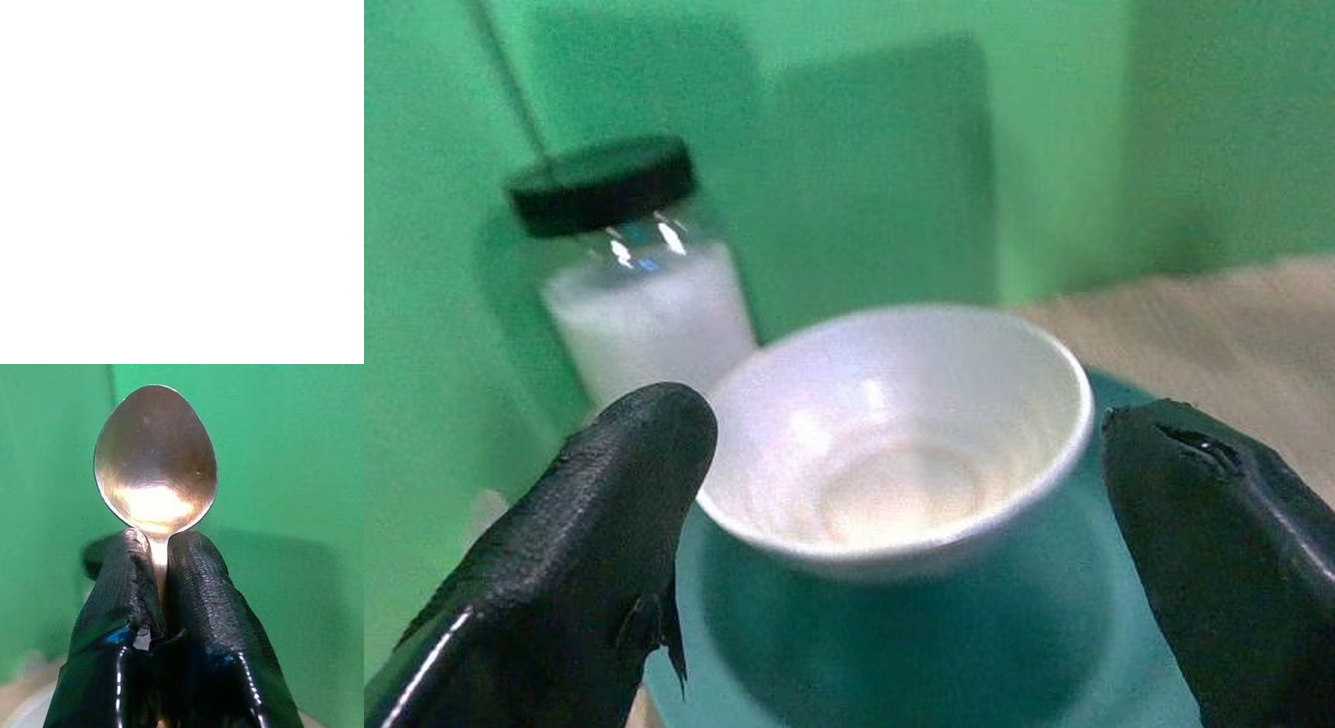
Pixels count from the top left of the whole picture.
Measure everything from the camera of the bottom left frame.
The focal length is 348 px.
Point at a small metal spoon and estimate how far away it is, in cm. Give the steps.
Pixel: (154, 458)
Edge pixels: (118, 515), (215, 463)
Span in pixels = √((215 - 118)² + (515 - 463)²) = 110 px
True span ≈ 3.7 cm
Distance from the camera = focal length × true span / span in pixels = 348 × 3.7 / 110 = 11.7 cm
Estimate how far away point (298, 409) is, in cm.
24.7
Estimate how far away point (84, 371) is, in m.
0.41
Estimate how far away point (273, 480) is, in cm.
28.6
